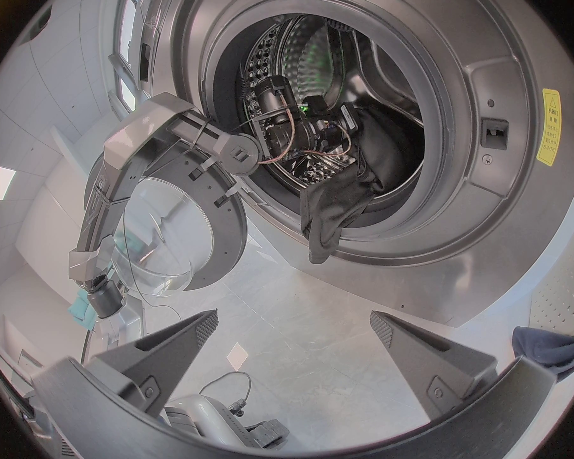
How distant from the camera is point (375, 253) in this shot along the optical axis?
25.2 centimetres

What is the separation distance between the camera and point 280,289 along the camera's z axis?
0.630m

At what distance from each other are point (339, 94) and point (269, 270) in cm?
68.7

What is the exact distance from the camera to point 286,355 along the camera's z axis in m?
0.443

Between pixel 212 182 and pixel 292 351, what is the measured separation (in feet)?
1.723

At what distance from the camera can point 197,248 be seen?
382 millimetres

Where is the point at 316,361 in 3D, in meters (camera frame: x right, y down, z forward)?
(0.085, 0.383, 0.393)

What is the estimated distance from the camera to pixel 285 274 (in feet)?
2.202

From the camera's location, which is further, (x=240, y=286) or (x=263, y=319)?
(x=240, y=286)

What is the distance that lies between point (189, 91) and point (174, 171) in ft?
0.496

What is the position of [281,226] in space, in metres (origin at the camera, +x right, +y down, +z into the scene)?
(-0.013, -0.009, 0.393)

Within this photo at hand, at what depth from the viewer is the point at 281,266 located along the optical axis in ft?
2.334

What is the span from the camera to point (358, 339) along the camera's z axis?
383 millimetres

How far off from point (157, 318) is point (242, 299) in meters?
0.768

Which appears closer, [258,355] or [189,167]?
[189,167]

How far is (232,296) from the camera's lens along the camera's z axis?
2.410 ft

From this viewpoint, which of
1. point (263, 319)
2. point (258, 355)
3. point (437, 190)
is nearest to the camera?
point (437, 190)
